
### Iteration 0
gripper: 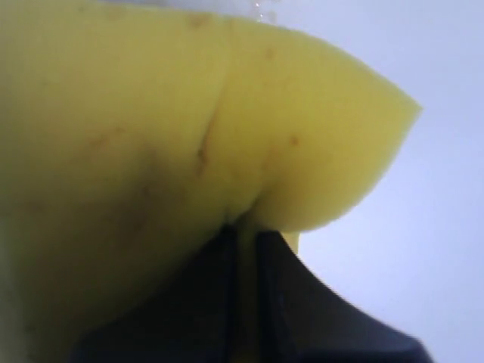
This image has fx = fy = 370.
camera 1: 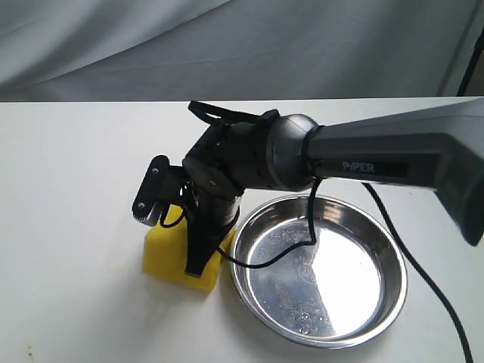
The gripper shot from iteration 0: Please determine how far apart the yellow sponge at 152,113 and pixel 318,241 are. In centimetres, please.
9.0


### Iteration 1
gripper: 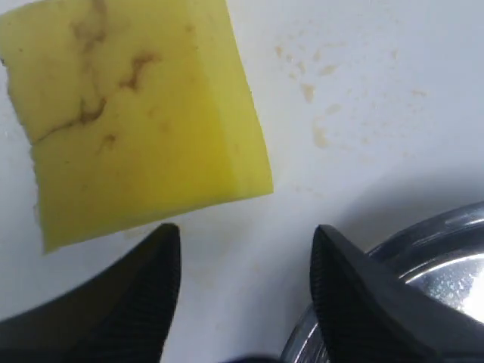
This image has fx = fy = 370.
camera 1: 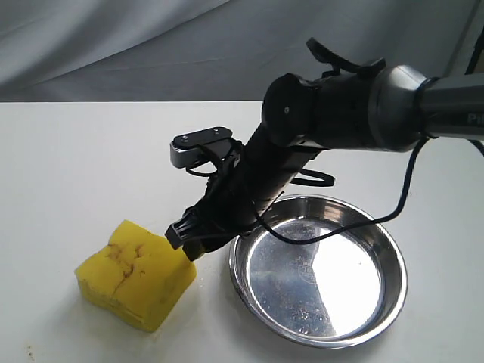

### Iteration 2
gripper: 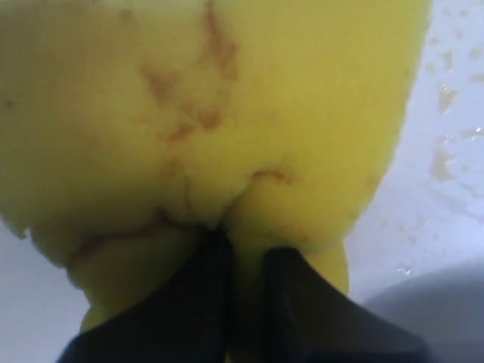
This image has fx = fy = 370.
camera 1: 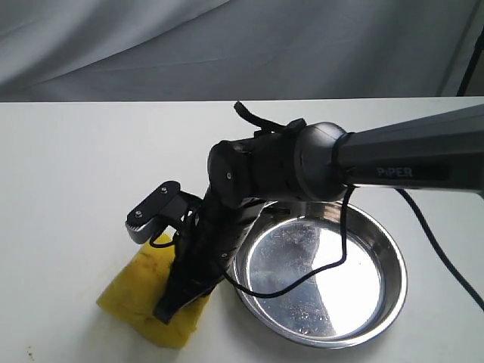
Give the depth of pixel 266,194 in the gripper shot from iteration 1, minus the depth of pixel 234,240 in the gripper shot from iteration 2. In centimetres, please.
9.6

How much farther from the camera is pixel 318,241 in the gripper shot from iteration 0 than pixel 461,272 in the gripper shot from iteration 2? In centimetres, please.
3.5

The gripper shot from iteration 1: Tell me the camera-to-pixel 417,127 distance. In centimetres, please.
17.7

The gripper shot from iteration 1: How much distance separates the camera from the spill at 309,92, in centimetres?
19.2

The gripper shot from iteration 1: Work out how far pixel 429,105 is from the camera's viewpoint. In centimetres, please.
17.5

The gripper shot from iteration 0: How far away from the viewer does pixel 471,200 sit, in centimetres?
19.5

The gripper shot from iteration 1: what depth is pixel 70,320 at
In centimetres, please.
6.2

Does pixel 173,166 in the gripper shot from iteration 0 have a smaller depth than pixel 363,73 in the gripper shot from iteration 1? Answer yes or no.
yes

